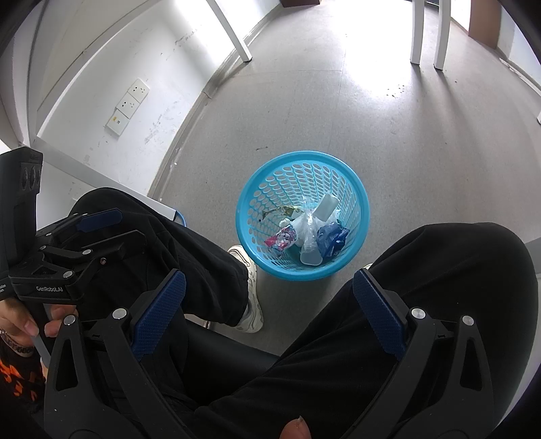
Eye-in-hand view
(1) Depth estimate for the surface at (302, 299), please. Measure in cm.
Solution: about 56.2 cm
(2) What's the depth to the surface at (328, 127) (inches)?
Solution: about 28.2 in
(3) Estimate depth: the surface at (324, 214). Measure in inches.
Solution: about 20.6 in
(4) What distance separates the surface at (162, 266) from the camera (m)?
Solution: about 0.249 m
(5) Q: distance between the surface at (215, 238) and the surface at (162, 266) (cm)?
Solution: about 47.7 cm
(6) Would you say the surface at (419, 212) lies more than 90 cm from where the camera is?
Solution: no
